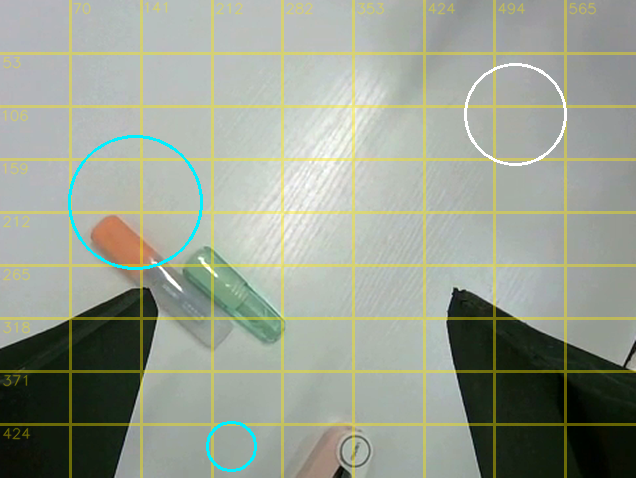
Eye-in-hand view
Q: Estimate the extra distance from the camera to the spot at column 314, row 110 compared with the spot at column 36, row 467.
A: 31.6 cm.
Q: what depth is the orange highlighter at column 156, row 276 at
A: 36.3 cm.
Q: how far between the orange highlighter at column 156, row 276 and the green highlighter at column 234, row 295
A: 5.7 cm.
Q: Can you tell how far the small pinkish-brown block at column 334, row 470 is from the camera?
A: 34.6 cm.
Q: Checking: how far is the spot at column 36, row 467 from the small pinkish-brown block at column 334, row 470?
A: 28.8 cm.
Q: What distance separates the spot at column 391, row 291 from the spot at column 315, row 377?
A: 8.6 cm.
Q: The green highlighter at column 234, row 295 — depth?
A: 36.6 cm.
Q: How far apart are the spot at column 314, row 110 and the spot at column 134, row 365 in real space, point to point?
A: 30.4 cm.
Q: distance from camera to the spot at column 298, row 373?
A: 37.5 cm.
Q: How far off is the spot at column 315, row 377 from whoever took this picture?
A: 37.6 cm.
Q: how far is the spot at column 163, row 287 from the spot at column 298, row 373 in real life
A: 11.4 cm.
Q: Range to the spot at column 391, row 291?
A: 39.3 cm.
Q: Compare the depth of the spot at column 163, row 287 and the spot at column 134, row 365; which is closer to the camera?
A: The spot at column 134, row 365.
